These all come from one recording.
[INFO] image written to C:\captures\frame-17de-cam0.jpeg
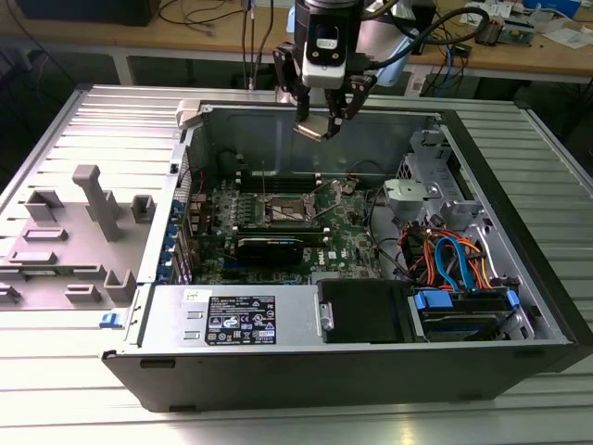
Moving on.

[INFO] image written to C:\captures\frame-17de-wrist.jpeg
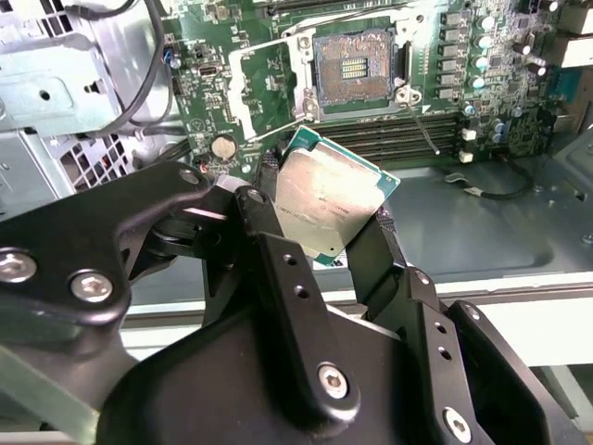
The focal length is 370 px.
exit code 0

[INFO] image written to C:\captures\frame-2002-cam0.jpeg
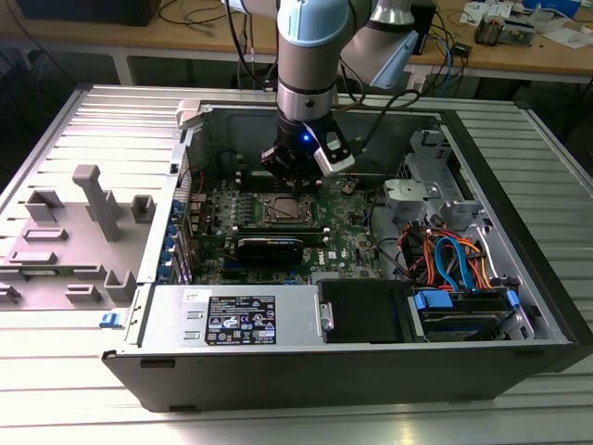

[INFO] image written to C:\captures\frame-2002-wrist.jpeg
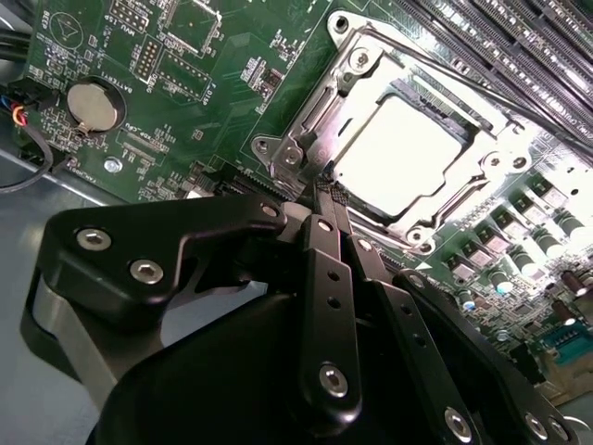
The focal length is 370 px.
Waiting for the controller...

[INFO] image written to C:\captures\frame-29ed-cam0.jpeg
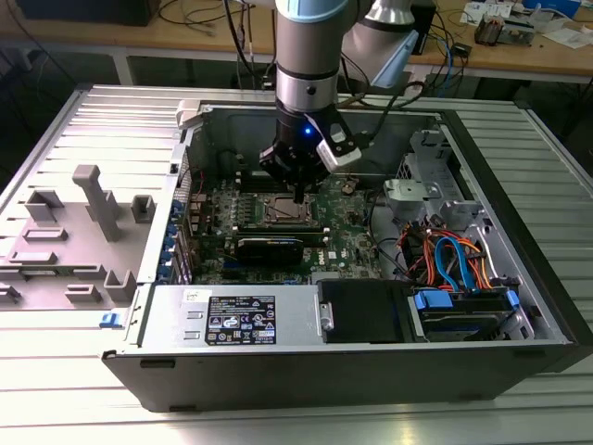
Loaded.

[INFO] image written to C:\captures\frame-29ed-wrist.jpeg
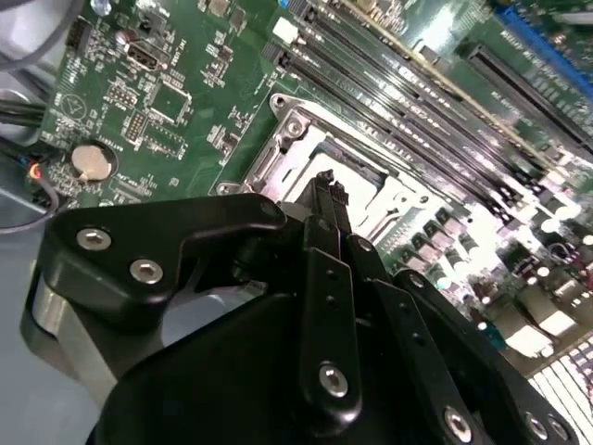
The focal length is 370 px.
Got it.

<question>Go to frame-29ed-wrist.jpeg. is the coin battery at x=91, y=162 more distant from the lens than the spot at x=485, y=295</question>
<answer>No</answer>
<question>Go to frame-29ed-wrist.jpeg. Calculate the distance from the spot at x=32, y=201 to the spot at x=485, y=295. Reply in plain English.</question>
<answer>The spot at x=485, y=295 lies at a distance from the spot at x=32, y=201 of about 10.6 in.</answer>
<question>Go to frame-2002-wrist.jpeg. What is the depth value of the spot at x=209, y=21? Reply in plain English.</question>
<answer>Relative to the camera, the spot at x=209, y=21 sits at a depth of 5.2 in.</answer>
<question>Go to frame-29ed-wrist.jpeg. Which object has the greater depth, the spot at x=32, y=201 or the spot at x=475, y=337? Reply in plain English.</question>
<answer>From the camera's viewpoint, the farther of the spot at x=32, y=201 and the spot at x=475, y=337 is the spot at x=32, y=201.</answer>
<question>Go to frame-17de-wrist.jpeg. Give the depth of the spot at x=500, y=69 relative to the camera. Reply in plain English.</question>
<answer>The distance from the camera to the spot at x=500, y=69 is 10.8 in.</answer>
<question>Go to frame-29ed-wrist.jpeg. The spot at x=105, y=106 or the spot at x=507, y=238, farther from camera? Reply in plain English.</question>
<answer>Seen from the camera, of the spot at x=105, y=106 and the spot at x=507, y=238 the further one is the spot at x=507, y=238.</answer>
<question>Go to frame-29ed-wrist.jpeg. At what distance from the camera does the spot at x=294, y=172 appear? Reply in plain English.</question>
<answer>Looking through the camera, the spot at x=294, y=172 is about 7.4 in away.</answer>
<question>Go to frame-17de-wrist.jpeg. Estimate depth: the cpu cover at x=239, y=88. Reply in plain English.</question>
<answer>The depth of the cpu cover at x=239, y=88 is 9.6 in.</answer>
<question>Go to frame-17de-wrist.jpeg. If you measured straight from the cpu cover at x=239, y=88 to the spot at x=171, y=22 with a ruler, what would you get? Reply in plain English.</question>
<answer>Going straight from the cpu cover at x=239, y=88 to the spot at x=171, y=22 covers 3.1 in.</answer>
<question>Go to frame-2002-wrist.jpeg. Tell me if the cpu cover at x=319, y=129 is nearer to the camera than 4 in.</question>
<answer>No</answer>
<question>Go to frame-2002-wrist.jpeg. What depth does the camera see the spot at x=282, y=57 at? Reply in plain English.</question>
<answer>The range from the camera to the spot at x=282, y=57 is 5.4 in.</answer>
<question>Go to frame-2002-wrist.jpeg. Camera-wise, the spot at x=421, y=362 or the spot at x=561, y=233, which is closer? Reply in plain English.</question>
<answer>From the camera's viewpoint, the closer of the spot at x=421, y=362 and the spot at x=561, y=233 is the spot at x=421, y=362.</answer>
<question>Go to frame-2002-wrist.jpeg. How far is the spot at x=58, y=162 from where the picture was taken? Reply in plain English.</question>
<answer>The spot at x=58, y=162 has a depth from the camera of 6.3 in.</answer>
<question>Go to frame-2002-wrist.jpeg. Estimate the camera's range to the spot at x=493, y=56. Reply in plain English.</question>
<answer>From the lens, the spot at x=493, y=56 is about 5.1 in away.</answer>
